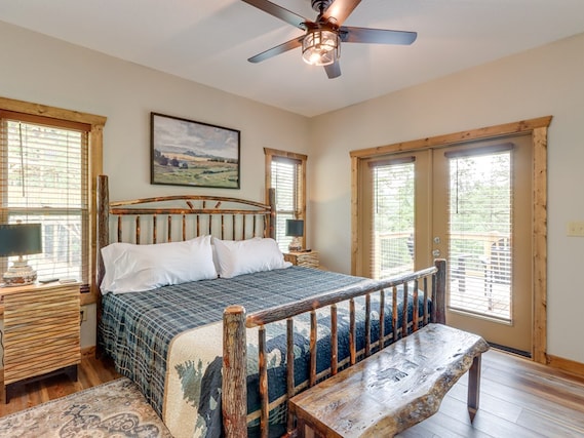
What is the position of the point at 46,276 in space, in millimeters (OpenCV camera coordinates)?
(-2050, 480, 2623)

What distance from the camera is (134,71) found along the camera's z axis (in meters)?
3.08

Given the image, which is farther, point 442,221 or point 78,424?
point 442,221

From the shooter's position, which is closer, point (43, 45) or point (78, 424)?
point (78, 424)

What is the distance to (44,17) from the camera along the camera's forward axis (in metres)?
2.39

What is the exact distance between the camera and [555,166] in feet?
8.64

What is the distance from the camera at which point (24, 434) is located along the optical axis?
1.82 metres

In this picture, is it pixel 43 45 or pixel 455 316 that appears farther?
pixel 455 316

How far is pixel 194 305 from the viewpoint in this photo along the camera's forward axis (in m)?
2.16

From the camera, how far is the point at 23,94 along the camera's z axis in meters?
2.51

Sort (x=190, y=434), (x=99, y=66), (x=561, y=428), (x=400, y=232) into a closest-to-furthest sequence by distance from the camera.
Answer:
(x=190, y=434)
(x=561, y=428)
(x=99, y=66)
(x=400, y=232)

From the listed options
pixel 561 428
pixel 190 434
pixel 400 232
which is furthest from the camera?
pixel 400 232

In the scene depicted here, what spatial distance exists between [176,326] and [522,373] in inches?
107

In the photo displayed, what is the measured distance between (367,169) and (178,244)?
2.52 metres

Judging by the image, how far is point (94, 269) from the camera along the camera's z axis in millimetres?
2836

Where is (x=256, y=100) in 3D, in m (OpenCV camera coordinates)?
(-0.46, -1.54, 4.03)

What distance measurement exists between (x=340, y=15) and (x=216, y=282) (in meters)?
2.28

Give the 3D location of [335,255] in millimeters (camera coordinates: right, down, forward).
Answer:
(614, 523, 4399)

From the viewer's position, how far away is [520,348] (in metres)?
2.85

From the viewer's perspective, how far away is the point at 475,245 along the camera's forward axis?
313 centimetres

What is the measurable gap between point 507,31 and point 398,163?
1.58 meters

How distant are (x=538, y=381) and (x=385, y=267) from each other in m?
1.81

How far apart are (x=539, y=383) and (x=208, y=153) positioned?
3714 millimetres
